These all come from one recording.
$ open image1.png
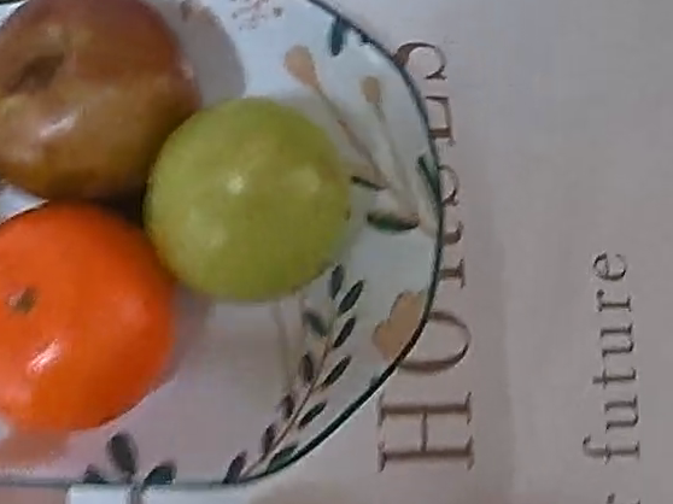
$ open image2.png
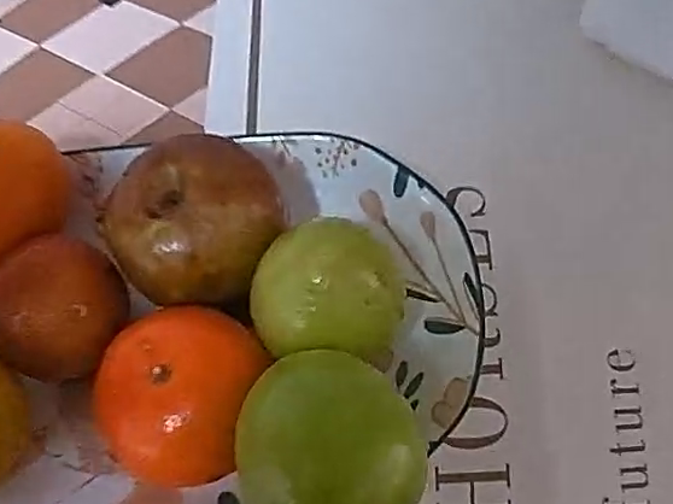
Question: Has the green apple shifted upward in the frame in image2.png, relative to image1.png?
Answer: no

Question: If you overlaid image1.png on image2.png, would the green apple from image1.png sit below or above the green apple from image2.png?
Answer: above

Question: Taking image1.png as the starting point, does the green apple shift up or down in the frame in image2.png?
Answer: down

